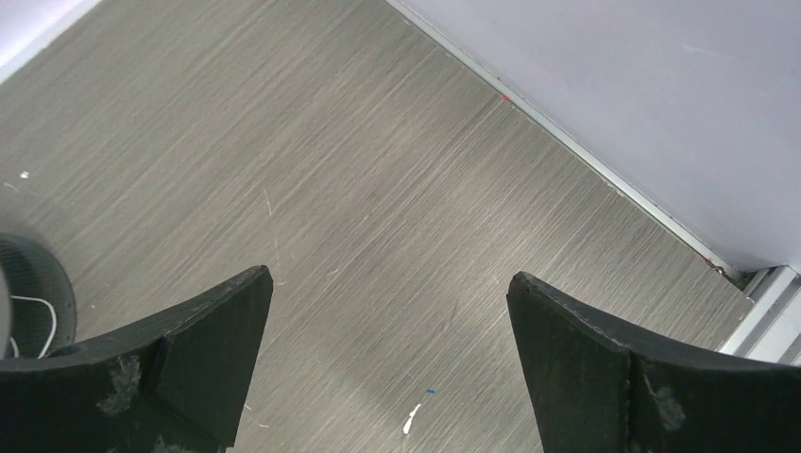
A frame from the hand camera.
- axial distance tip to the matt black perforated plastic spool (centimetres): 13.9
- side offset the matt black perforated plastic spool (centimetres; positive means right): -34.7
